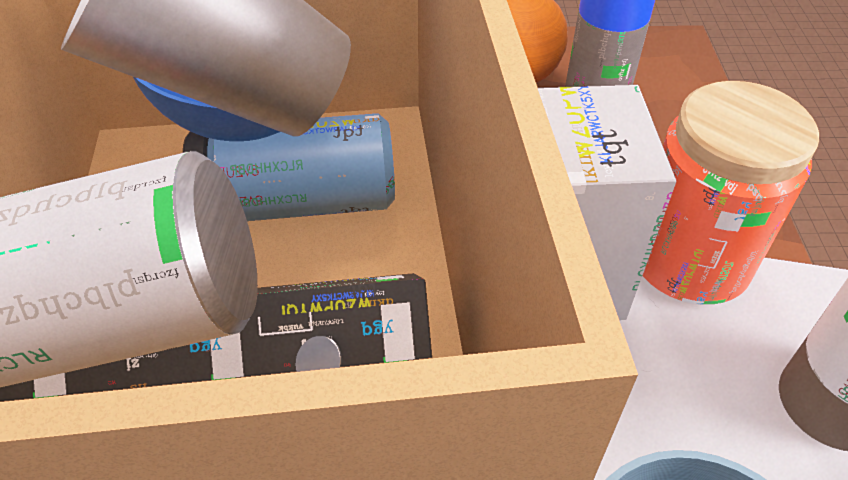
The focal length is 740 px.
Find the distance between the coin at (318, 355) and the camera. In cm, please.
33.0
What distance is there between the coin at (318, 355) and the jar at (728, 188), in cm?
22.3
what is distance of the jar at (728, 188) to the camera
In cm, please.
38.0
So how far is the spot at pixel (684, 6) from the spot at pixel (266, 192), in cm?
206.3
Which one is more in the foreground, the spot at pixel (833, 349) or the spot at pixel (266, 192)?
spot at pixel (833, 349)
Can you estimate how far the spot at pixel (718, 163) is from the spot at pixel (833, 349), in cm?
10.6
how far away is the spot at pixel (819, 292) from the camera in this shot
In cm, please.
46.1
